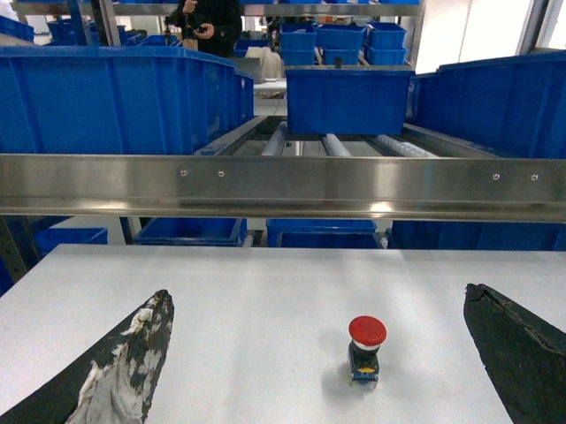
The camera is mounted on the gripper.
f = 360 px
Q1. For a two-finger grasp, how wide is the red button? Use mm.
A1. about 37 mm

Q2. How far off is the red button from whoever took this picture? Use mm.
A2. about 363 mm

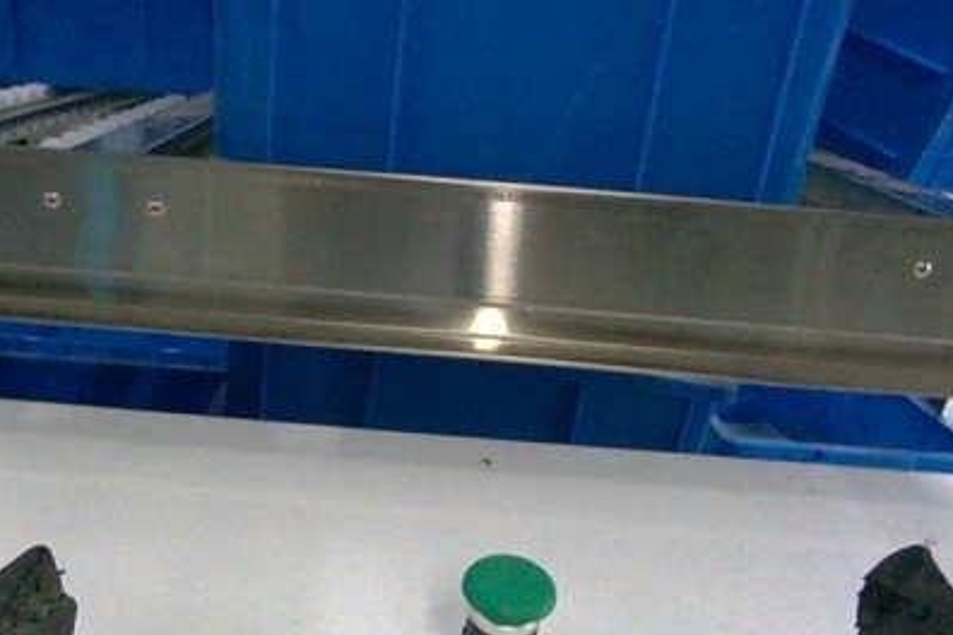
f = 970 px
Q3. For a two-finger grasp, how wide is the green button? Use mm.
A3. about 37 mm

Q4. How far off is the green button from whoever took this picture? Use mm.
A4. about 390 mm

